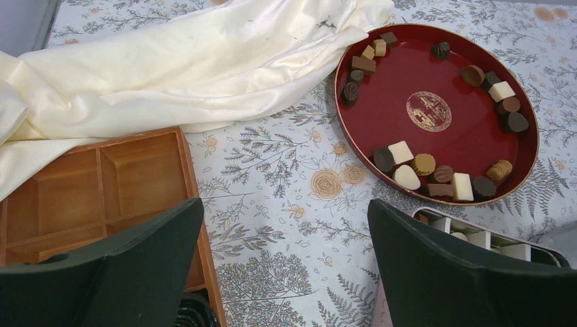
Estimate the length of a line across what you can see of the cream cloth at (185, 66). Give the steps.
Real size ≈ 14.2 cm
Edge pixels: (171, 20), (205, 129)
Size in the image = √((205 − 171)² + (129 − 20)²) = 114 px
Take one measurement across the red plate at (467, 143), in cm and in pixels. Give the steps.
Real size ≈ 29.8 cm
Edge pixels: (338, 66), (533, 164)
Size in the image = √((533 − 338)² + (164 − 66)²) = 218 px
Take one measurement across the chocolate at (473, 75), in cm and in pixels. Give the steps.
Real size ≈ 3.7 cm
Edge pixels: (464, 66), (481, 83)
Size in the image = √((481 − 464)² + (83 − 66)²) = 24 px
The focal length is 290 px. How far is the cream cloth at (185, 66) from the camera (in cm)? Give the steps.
Distance = focal length × real size ÷ size in the image = 290 × 14.2 ÷ 114 = 36.1 cm
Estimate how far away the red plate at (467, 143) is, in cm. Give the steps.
Distance = focal length × real size ÷ size in the image = 290 × 29.8 ÷ 218 = 39.6 cm
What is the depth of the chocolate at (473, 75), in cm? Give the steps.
Distance = focal length × real size ÷ size in the image = 290 × 3.7 ÷ 24 = 44.7 cm
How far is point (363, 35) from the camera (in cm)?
42.0
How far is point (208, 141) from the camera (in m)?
0.378
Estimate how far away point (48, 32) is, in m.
0.418
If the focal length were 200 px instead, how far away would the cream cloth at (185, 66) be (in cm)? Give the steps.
Distance = focal length × real size ÷ size in the image = 200 × 14.2 ÷ 114 = 24.9 cm
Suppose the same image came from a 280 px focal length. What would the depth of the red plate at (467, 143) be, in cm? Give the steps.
Distance = focal length × real size ÷ size in the image = 280 × 29.8 ÷ 218 = 38.3 cm
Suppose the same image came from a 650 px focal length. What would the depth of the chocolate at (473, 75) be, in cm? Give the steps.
Distance = focal length × real size ÷ size in the image = 650 × 3.7 ÷ 24 = 100.2 cm
